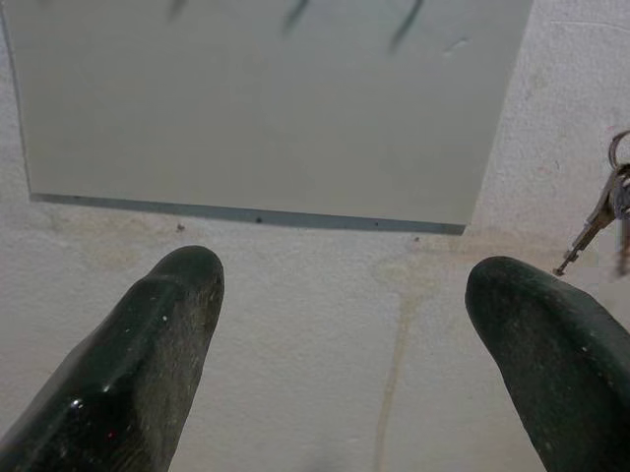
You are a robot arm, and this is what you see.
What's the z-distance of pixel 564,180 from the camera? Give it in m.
Roughly 0.285 m.
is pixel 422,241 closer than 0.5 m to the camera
Yes.
